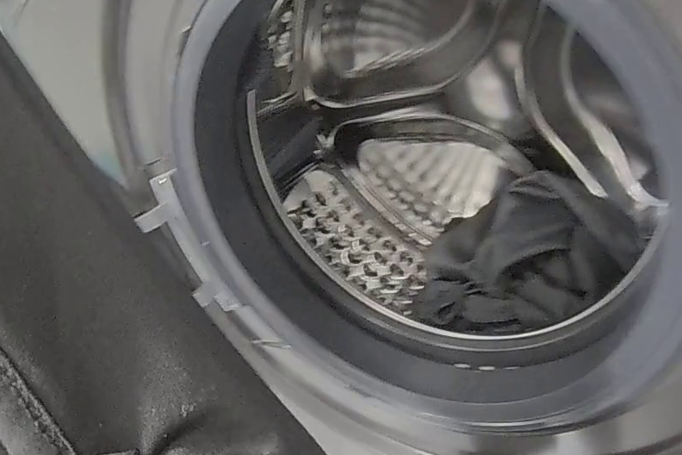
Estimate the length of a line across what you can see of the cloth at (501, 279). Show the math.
Real span ≈ 17.6 cm
Opposite edges: (439, 327), (607, 201)
Span in the image = √((607 − 439)² + (327 − 201)²) = 210 px
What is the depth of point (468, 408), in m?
0.298
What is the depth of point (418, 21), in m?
0.447
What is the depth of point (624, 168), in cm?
39.9
